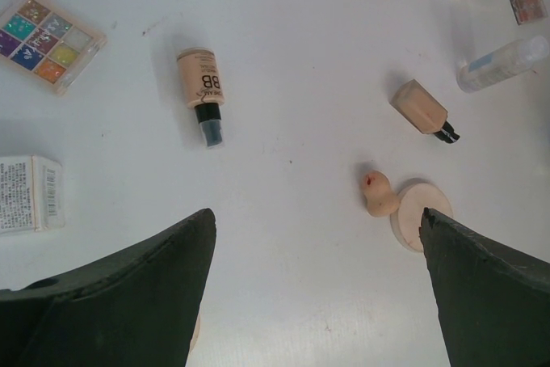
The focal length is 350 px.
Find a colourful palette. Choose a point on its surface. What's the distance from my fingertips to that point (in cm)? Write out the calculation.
Where the fingertips would meet: at (317, 215), depth ~ 14.9 cm
Colourful palette: at (37, 37), depth ~ 30.6 cm
Forward = object depth - fingertip depth = 30.6 - 14.9 = 15.7 cm
Right of the fingertips ~ -25.1 cm
Down from the fingertips ~ -13.9 cm
Total distance = sqrt(forward**2 + right**2 + down**2) = sqrt(15.7**2 + (-25.1)**2 + (-13.9)**2) = 32.7 cm
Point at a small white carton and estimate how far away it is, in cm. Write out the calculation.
Pixel: (18, 180)
Opposite edges: (17, 157), (20, 231)
Size in pixels = sqrt((20 - 17)**2 + (231 - 157)**2) = 74 px
True size ~ 5.4 cm
Depth = focal length * true size / size in pixels = 350 * 5.4 / 74 = 25.5 cm
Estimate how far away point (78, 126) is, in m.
0.314
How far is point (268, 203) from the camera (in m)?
0.374
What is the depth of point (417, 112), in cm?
43.3
